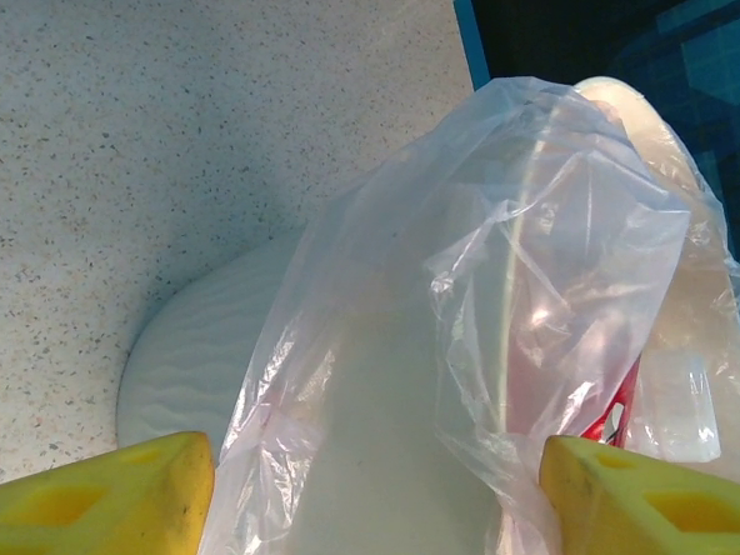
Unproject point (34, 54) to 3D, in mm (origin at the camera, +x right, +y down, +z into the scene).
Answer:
(-218, -145, 314)

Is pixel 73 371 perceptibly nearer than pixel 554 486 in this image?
No

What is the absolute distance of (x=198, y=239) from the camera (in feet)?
1.225

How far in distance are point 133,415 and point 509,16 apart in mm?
698

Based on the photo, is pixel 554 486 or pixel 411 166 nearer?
pixel 554 486

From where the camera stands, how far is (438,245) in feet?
0.351

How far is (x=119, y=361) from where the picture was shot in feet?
1.060

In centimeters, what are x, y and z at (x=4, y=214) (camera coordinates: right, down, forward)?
(-22.1, -3.8, 29.1)

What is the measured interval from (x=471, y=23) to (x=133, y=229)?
60.4cm

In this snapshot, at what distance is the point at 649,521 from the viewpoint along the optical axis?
6.1 centimetres

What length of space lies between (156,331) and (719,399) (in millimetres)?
324

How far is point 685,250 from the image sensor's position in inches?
9.75

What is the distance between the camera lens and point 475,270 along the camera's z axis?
0.336 feet

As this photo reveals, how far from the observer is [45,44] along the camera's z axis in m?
0.319

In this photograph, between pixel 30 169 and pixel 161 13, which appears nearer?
pixel 30 169

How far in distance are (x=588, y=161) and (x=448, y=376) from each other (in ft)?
0.216

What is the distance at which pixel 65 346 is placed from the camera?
0.303 meters
